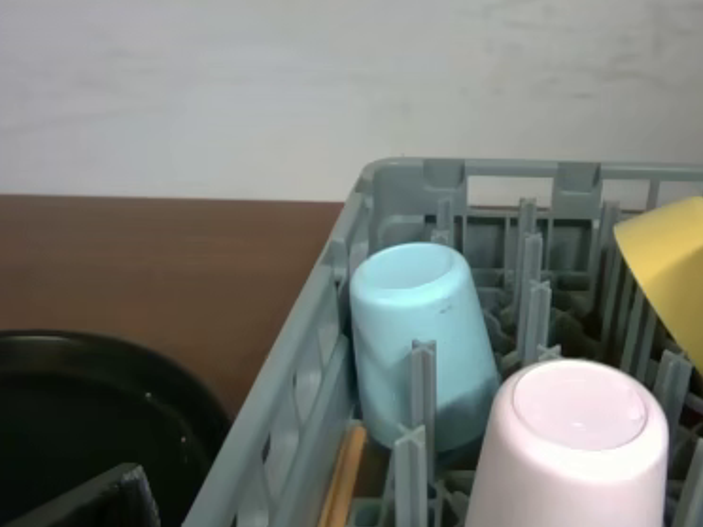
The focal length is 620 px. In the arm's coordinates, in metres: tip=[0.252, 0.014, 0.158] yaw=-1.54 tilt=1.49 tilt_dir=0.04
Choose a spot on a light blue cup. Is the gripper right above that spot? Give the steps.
Light blue cup: pixel (414, 301)
Where the gripper would land: below the picture
Offset right in the picture ~ -0.015 m
Offset up in the picture ~ 0.163 m
Picture right, in the arm's axes = (cos(yaw), sin(yaw)) = (cos(-1.54), sin(-1.54)) = (0.031, -1.000)
Picture up, in the arm's axes = (-sin(yaw), cos(yaw)) = (1.000, 0.031)
Move = offset right * picture right + offset up * picture up = -0.015 * (0.031, -1.000) + 0.163 * (1.000, 0.031) = (0.163, 0.020) m
New position = tip + move = (0.252, 0.014) + (0.163, 0.020) = (0.415, 0.034) m
Distance to move = sqrt(0.163**2 + 0.020**2) = 0.164 m
Lined up (within 0.02 m)? 0.164 >= 0.02, so no
